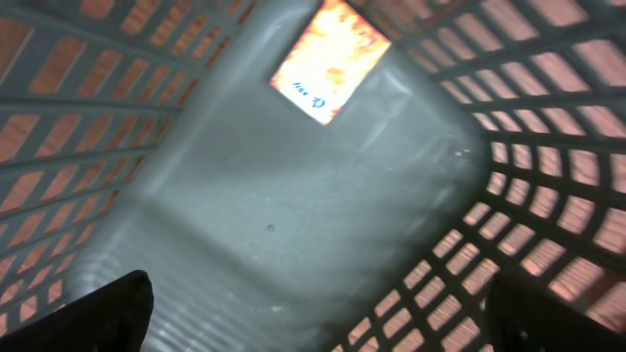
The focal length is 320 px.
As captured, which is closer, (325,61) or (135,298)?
(135,298)

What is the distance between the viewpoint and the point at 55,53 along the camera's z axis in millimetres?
111

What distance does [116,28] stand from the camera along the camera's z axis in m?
0.13

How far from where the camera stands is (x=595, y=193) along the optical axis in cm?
17.0

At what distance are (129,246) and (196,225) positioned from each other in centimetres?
6.5

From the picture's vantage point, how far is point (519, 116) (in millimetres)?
197

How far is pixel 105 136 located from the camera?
0.583 feet

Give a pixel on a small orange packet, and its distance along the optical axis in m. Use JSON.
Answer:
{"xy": [332, 61], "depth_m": 0.230}

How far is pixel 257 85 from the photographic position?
254 millimetres

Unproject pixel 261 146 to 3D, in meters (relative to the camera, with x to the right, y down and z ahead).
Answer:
(-0.044, -0.026, 0.267)

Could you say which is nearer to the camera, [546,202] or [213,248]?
[546,202]

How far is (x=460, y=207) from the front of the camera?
270 mm

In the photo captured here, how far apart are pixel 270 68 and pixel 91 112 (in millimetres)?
135

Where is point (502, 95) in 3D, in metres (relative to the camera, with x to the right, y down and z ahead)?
(0.114, -0.049, 0.191)

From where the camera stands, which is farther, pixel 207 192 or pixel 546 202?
pixel 207 192

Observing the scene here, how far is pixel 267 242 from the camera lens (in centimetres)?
28.9

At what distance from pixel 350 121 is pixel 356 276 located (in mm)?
141

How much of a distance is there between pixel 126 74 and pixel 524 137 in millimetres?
239
